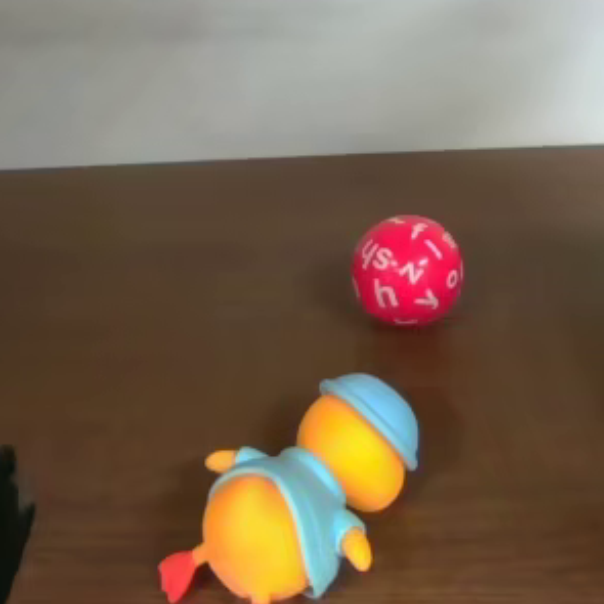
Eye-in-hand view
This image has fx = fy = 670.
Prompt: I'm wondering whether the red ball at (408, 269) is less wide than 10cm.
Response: yes

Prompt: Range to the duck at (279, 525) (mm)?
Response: 237

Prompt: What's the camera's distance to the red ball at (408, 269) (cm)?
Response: 36.9

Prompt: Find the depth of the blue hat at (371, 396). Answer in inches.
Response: 11.2

